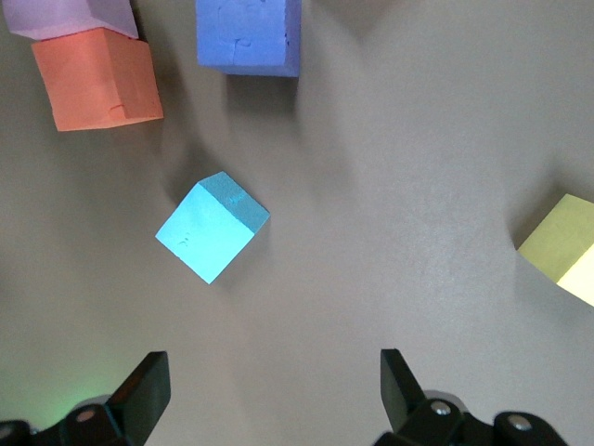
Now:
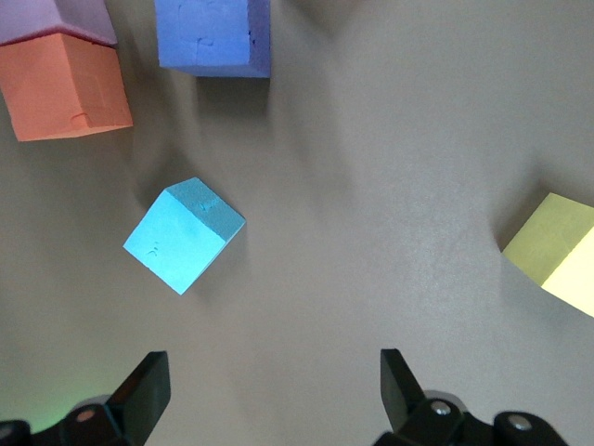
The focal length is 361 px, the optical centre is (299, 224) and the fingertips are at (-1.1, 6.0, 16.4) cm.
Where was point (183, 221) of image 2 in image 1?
[213, 213]
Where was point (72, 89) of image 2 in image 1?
[112, 82]
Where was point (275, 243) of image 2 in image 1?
[297, 237]
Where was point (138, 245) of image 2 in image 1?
[170, 236]
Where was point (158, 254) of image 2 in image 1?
[188, 244]
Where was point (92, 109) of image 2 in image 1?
[128, 101]
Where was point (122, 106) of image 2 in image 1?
[154, 99]
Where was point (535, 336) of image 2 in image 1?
[547, 332]
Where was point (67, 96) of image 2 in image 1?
[106, 88]
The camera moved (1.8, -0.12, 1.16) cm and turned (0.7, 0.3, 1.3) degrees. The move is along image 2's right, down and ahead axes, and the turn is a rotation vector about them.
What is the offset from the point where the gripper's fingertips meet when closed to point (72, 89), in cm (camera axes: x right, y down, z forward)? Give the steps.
Match in image 1: (112, 82)
Lens distortion: small
Corrected for the turn = (112, 82) rotated by (-0.7, -0.3, -1.3) degrees = (107, 91)
Disparity in x = 107 - 72 = 35 px
Pixels from centre = 107 - 299 = -192 px
Depth = (focal length × move right - pixels from centre × move ahead) / disparity = (361 × 1.8 - (-192) × 1.16) / 35 = (649.8 - (-222.72)) / 35 = 872.52 / 35 = 24.9 cm
Right of the camera ≈ -15.8 cm
Down from the camera ≈ -9.4 cm
From the fingertips = (right, down, depth) - fingertips = (-15.8, -9.4, 24.9) - (-1.1, 6.0, 16.4) = (-14.7, -15.4, 8.5) cm
Between the fingers? no
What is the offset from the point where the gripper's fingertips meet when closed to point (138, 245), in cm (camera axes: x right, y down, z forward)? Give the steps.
Match in image 1: (170, 236)
Lens distortion: small
Corrected for the turn = (170, 236) rotated by (-0.7, -0.3, -1.3) degrees = (168, 243)
Disparity in x = 168 - 138 = 30 px
Pixels from centre = 168 - 299 = -131 px
Depth = (focal length × move right - pixels from centre × move ahead) / disparity = (361 × 1.8 - (-131) × 1.16) / 30 = (649.8 - (-151.96)) / 30 = 801.76 / 30 = 26.7 cm
Right of the camera = (x - centre x) × depth / focal length = (138 - 299) × 26.7 / 361 = -11.9 cm
Down from the camera = (y - centre y) × depth / focal length = (245 - 224) × 26.7 / 361 = 1.6 cm
From the fingertips = (right, down, depth) - fingertips = (-11.9, 1.6, 26.7) - (-1.1, 6.0, 16.4) = (-10.8, -4.4, 10.3) cm
Between the fingers? no
